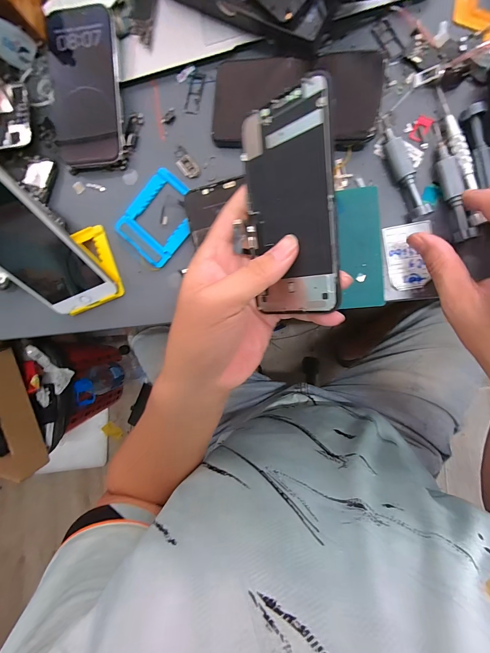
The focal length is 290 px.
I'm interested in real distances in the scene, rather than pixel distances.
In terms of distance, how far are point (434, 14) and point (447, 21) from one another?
0.044ft

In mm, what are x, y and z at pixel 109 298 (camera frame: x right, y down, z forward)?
(-146, -30, 315)

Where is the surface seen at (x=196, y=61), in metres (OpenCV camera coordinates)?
(-0.049, -0.268, 0.294)

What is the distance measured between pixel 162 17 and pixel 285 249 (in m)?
0.293

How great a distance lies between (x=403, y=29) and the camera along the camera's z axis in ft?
0.865

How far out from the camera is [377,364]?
0.532 metres

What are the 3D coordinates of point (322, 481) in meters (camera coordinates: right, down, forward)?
(0.076, 0.152, 0.287)

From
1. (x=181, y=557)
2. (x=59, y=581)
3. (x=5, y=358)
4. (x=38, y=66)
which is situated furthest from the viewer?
(x=5, y=358)

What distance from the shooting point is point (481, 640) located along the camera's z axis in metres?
0.157

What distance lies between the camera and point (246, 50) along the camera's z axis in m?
0.285

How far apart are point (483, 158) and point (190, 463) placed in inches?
15.16

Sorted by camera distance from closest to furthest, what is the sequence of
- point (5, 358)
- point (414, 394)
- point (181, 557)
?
point (181, 557), point (414, 394), point (5, 358)

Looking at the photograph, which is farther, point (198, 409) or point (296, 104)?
point (198, 409)

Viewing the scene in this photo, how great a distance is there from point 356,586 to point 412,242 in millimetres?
253

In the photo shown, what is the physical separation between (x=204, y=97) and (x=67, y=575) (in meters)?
0.456

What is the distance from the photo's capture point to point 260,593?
184 millimetres

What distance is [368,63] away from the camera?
25.6cm

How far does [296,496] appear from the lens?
262 millimetres

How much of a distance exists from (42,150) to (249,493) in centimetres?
42.3

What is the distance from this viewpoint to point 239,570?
0.197 meters

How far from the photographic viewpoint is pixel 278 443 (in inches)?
14.13

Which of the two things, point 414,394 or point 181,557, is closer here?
point 181,557

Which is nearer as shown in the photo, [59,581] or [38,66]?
[59,581]
